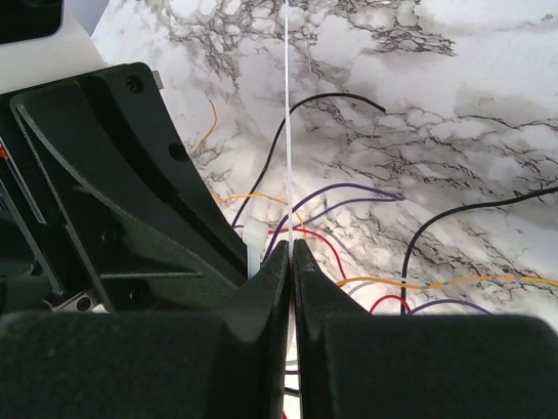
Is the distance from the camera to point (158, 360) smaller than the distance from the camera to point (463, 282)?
yes

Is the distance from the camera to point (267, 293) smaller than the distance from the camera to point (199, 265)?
yes

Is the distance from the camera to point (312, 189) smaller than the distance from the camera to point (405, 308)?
no

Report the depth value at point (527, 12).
24.2cm

